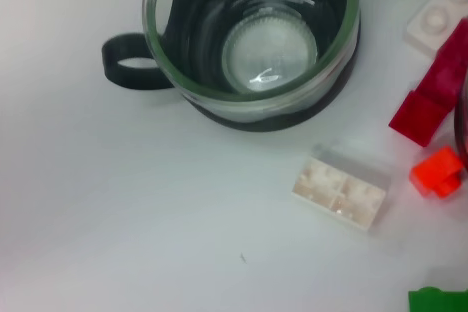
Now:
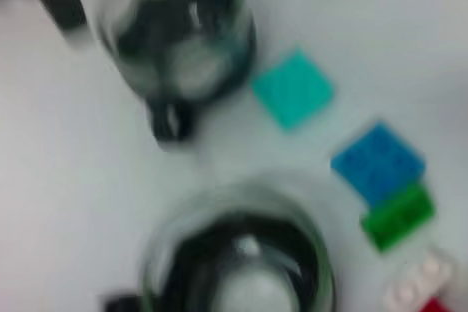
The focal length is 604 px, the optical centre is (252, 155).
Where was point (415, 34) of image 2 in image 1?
out of view
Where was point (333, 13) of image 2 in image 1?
out of view
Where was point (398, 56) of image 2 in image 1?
out of view
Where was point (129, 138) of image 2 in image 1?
out of view
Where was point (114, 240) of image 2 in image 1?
[107, 0]
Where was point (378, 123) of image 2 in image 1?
out of view
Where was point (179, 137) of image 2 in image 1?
out of view
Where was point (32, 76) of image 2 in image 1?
out of view
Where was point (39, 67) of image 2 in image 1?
out of view
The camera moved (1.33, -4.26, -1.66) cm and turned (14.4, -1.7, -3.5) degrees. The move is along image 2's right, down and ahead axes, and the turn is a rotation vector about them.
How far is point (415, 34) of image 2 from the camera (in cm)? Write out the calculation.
In image 1: out of view, so can't triangulate
Depth by eye ≈ 30.6 cm
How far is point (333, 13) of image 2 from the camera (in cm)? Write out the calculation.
In image 1: out of view, so can't triangulate
Depth by eye ≈ 32.1 cm
